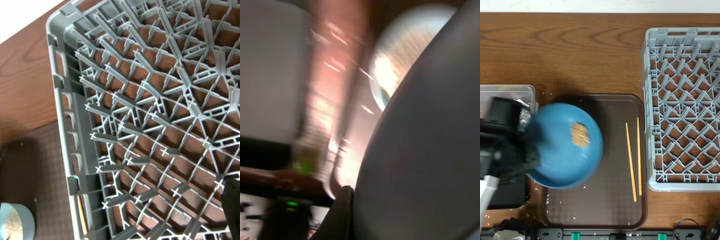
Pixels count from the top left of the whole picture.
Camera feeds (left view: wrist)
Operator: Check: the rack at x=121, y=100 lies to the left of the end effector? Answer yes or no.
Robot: No.
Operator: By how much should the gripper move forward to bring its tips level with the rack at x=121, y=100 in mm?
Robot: Approximately 314 mm.
